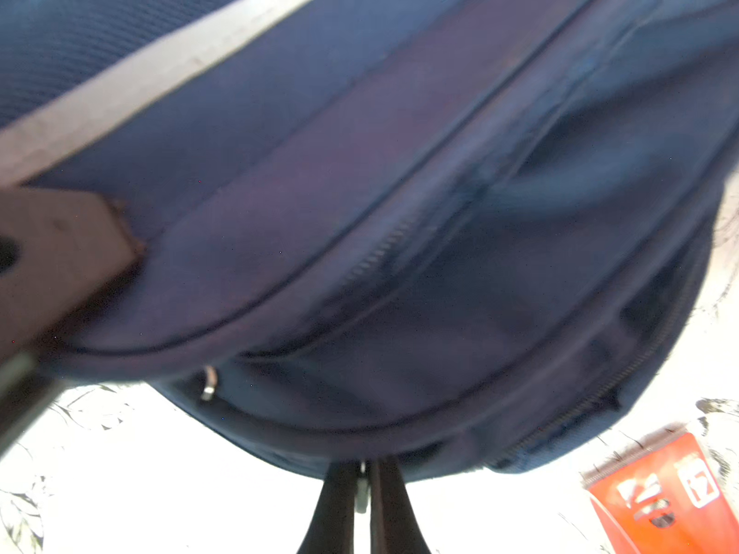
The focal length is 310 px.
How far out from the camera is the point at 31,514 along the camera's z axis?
193 mm

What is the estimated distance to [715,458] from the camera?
20.9 cm

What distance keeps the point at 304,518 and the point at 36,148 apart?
21.7 centimetres

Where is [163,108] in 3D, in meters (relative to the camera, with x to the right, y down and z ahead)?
(-0.045, -0.035, 0.067)

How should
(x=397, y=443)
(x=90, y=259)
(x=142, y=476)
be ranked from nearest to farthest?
1. (x=90, y=259)
2. (x=397, y=443)
3. (x=142, y=476)

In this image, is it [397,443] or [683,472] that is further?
[683,472]

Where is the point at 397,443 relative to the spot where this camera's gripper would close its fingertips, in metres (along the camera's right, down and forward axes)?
(0.009, -0.009, -0.014)

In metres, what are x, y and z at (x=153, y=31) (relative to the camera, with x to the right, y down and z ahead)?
(-0.048, -0.051, 0.067)

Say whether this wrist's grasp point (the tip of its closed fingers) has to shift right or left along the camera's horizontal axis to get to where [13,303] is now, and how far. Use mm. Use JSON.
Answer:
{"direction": "left", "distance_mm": 49}

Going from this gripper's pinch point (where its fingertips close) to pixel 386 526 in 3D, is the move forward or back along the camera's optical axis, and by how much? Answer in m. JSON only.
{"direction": "back", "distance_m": 0.034}

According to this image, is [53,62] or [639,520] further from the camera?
[639,520]

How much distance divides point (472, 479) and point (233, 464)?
153mm

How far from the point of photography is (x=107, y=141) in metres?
0.07

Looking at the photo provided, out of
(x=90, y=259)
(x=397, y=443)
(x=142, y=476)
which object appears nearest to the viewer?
(x=90, y=259)

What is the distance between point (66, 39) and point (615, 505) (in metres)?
0.32

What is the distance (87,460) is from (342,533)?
23.1cm

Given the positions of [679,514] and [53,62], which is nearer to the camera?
[53,62]

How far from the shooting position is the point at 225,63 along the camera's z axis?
0.07m

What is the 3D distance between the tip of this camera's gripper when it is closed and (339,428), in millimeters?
18

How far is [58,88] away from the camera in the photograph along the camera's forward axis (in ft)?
0.21

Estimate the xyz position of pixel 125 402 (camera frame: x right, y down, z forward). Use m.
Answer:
(-0.159, 0.076, 0.200)

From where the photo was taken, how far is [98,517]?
7.66 inches

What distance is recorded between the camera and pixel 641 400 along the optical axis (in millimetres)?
210

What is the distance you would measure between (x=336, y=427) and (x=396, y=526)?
0.03 metres

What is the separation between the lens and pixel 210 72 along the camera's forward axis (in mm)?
68

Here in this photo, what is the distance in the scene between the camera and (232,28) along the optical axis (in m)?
0.07
